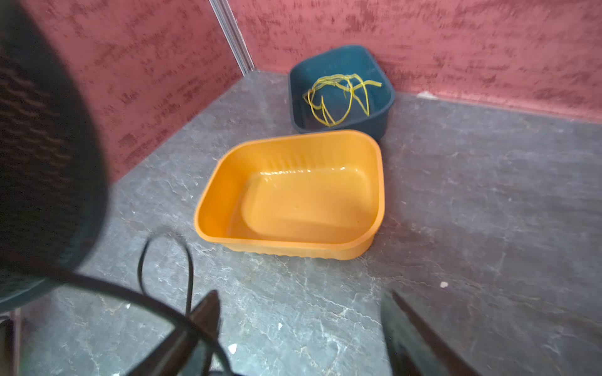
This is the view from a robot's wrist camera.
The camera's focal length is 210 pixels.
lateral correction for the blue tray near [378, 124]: right
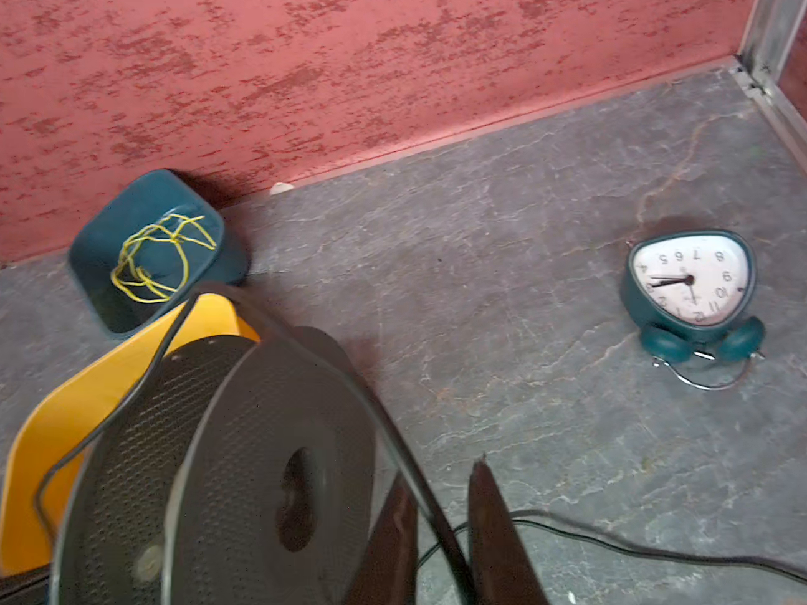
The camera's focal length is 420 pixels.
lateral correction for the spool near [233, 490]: left
